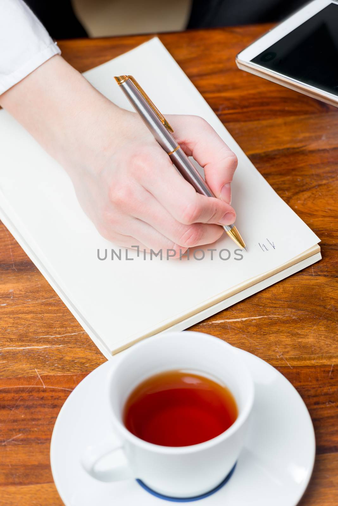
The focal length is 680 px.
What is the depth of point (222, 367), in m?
0.349
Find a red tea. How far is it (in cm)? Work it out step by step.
Location: (179, 409)
Opposite edges: (123, 413), (237, 407)
Apparent size = sqrt((237 - 123)**2 + (413 - 407)**2) = 114 px
True size ~ 5.9 cm
Distance from the camera = focal length * true size / apparent size = 680 * 5.9 / 114 = 35.2 cm
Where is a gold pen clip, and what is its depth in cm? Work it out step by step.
Location: (146, 97)
Opposite edges: (122, 75), (173, 131)
Apparent size = sqrt((173 - 122)**2 + (131 - 75)**2) = 76 px
True size ~ 4.8 cm
Distance from the camera = focal length * true size / apparent size = 680 * 4.8 / 76 = 42.9 cm
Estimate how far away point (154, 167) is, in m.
0.430
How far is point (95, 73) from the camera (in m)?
0.567
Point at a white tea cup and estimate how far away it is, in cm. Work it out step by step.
Location: (170, 459)
Opposite edges: (146, 484), (208, 334)
Apparent size = sqrt((208 - 146)**2 + (484 - 334)**2) = 162 px
True size ~ 8.1 cm
Distance from the camera = focal length * true size / apparent size = 680 * 8.1 / 162 = 34.0 cm
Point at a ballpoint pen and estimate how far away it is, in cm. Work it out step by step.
Location: (168, 140)
Opposite edges: (121, 75), (244, 247)
Apparent size = sqrt((244 - 121)**2 + (247 - 75)**2) = 211 px
True size ~ 13.6 cm
Distance from the camera = focal length * true size / apparent size = 680 * 13.6 / 211 = 43.8 cm
